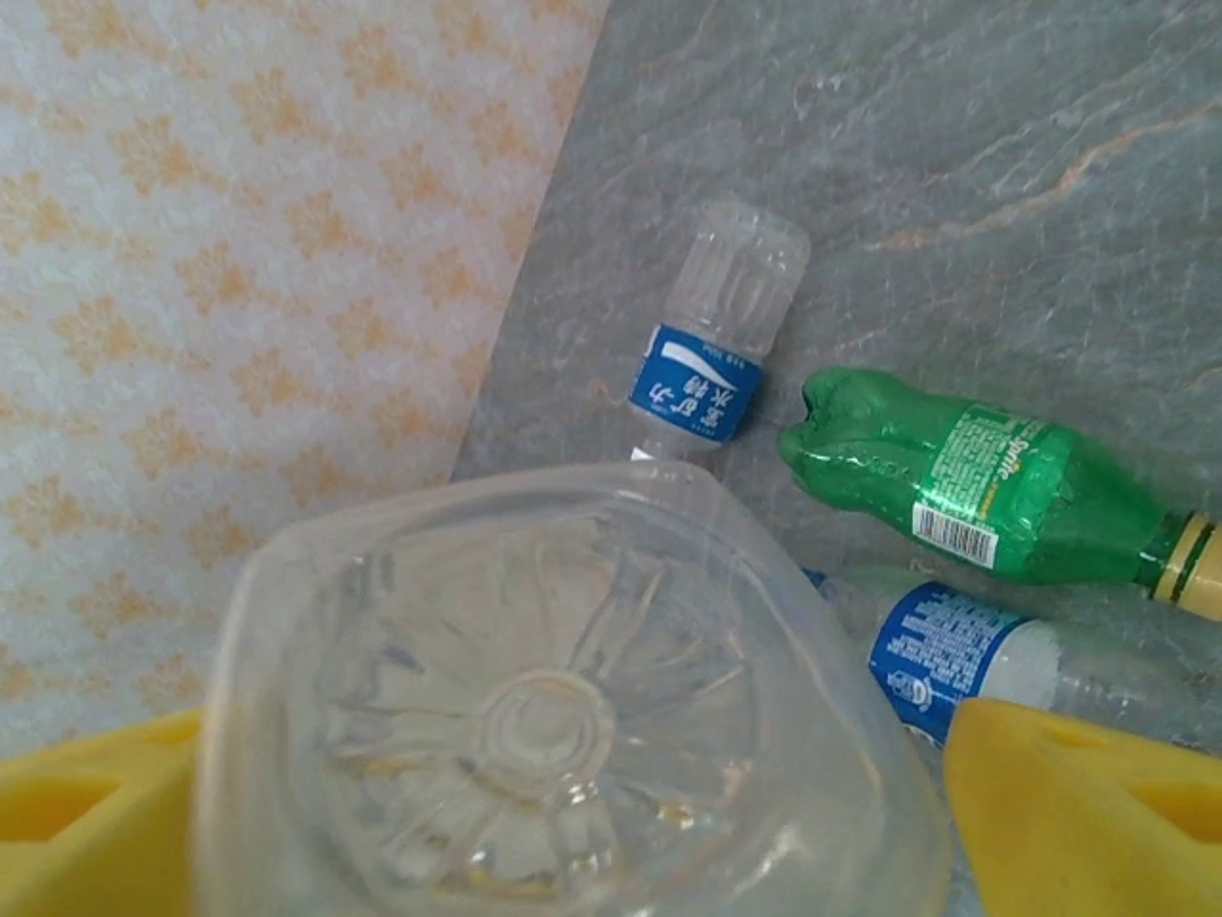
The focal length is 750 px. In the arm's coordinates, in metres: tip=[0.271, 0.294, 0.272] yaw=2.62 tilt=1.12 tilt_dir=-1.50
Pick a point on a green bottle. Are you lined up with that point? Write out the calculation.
Green bottle: at (1007, 491)
Going straight down, the gripper lands at: (1196, 747)
Error right in the image ≈ -0.019 m
Error up in the image ≈ 0.080 m
Image right, in the arm's axes = (cos(yaw), sin(yaw)) = (cos(2.62), sin(2.62)) = (-0.867, 0.498)
Image up, in the arm's axes = (-sin(yaw), cos(yaw)) = (-0.498, -0.867)
Move = error right · image right + error up · image up = -0.019 · (-0.867, 0.498) + 0.080 · (-0.498, -0.867) = (-0.023, -0.079) m
Target = tip + move = (0.271, 0.294) + (-0.023, -0.079) = (0.248, 0.215) m
Length of the move = √((-0.023)² + (-0.079)²) = 0.082 m
Lined up (within 0.02 m)? 0.082 ≥ 0.02, so no
